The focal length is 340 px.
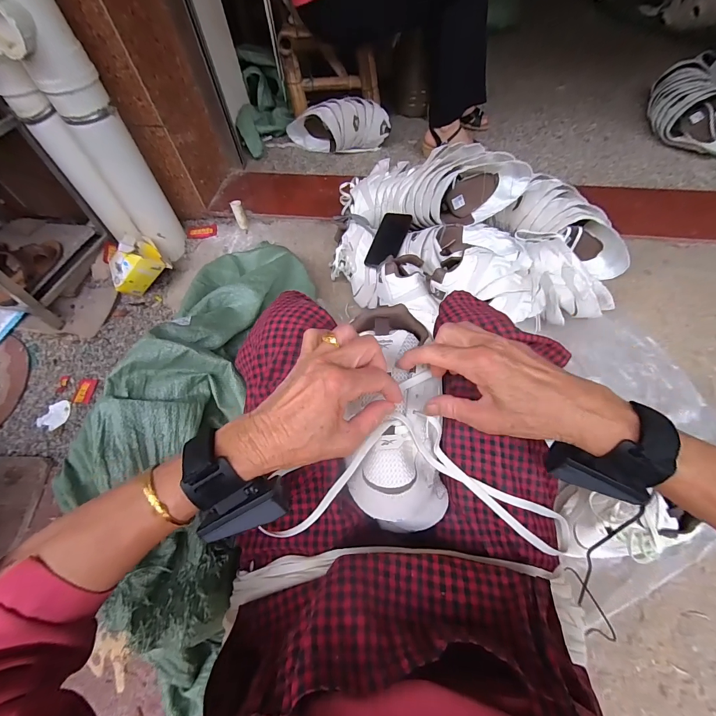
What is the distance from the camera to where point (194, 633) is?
0.374m

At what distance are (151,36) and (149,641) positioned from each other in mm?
1145

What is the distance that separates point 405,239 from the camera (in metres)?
0.811

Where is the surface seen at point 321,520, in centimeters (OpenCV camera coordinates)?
(-3.7, 16.7, 34.8)

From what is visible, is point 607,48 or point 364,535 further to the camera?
point 607,48

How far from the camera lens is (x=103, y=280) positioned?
103.4 centimetres

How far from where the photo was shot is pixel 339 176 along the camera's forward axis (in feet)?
3.613

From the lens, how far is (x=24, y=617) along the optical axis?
200 millimetres

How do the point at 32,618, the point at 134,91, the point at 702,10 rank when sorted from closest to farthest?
the point at 32,618 < the point at 134,91 < the point at 702,10

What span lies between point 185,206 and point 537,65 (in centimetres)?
153.6

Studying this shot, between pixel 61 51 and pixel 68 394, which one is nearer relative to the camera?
pixel 61 51

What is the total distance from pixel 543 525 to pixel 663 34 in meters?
2.077

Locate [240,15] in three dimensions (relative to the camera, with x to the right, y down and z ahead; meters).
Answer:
(-0.416, -1.215, 1.197)

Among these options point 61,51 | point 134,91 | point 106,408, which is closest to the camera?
point 106,408

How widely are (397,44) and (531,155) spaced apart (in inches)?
22.20

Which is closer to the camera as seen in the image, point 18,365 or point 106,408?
point 106,408

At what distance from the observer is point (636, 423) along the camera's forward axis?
0.238m

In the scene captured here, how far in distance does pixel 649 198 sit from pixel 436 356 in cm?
106.5

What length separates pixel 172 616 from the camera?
15.26 inches

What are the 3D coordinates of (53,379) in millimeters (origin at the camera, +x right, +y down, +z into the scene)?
(-813, 58, 901)

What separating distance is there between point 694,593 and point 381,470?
0.708m

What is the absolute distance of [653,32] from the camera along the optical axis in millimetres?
1380

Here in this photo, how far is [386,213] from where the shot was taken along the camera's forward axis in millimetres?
852
